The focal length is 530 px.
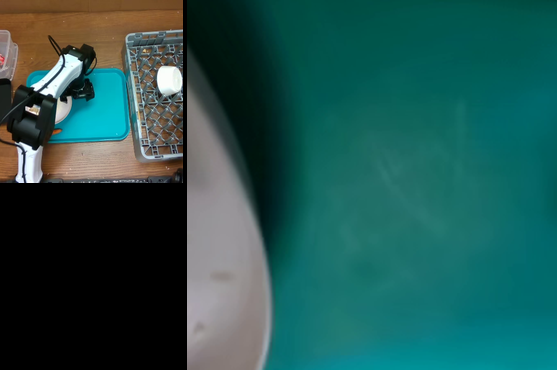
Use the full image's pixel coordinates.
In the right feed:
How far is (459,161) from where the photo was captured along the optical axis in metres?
0.100

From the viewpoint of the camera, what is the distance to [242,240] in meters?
0.111

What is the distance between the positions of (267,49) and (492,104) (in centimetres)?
4.0

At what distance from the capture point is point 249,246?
11.1 centimetres

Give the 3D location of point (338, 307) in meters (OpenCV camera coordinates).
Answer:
(-0.008, 0.029, 0.128)

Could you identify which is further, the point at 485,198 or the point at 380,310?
the point at 380,310

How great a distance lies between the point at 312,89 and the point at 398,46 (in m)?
0.017

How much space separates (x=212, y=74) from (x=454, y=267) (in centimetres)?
6.4

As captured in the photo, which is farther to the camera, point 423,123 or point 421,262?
point 421,262

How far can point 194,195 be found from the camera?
106mm

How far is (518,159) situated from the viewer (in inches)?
3.88

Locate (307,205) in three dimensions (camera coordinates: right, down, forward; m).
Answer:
(-0.013, 0.004, 0.111)

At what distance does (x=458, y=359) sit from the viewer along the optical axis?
5.34 inches

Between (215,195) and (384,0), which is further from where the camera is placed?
(215,195)

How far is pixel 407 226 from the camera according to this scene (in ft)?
0.364

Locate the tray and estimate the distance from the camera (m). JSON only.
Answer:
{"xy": [498, 213], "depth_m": 0.106}

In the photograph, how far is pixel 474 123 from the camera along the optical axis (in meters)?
0.095

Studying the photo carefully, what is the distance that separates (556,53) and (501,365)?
84 millimetres
